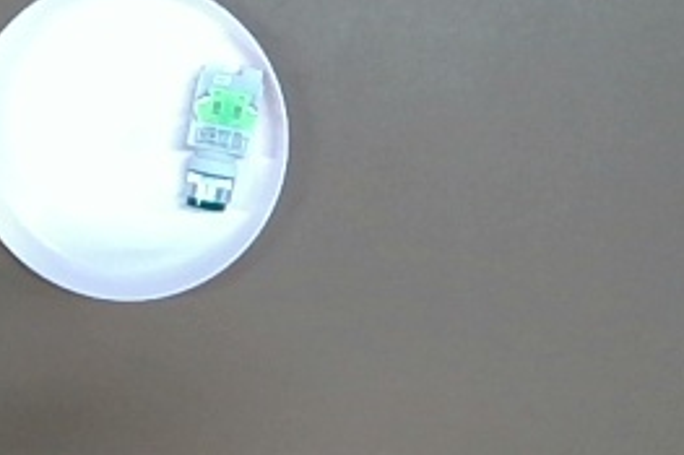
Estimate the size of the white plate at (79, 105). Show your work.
True span ~ 18.4 cm
Edge pixels: (11, 22), (240, 252)
Apparent span = sqrt((240 - 11)**2 + (252 - 22)**2) = 325 px
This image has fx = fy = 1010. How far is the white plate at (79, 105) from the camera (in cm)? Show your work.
Depth = focal length * true span / apparent span = 1010 * 18.4 / 325 = 57.2 cm
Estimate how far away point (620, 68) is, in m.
0.585
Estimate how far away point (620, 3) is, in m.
0.578
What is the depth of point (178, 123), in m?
0.582
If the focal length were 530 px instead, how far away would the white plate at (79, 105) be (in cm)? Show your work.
Depth = focal length * true span / apparent span = 530 * 18.4 / 325 = 30.0 cm
